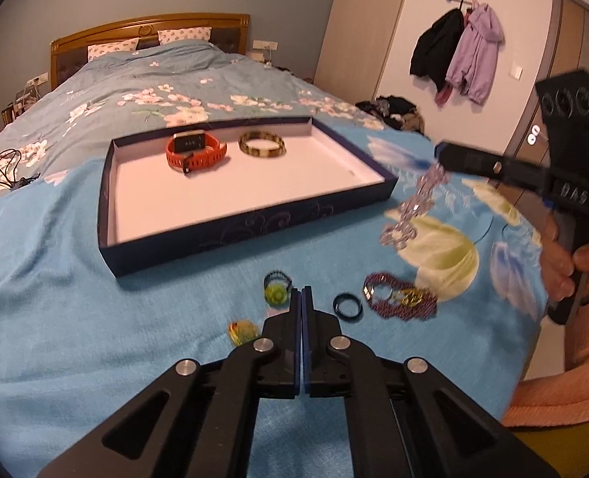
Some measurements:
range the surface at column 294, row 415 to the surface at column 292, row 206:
15.1 centimeters.
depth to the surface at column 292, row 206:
19.8 centimeters.
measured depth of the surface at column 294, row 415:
11.3 centimeters.
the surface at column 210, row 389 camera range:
6.3 centimeters.
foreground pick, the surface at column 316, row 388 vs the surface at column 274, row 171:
The surface at column 316, row 388.
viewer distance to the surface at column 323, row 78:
222.0 centimeters.
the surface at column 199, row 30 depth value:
131.2 centimeters.
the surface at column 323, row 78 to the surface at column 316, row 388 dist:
278.3 centimeters.
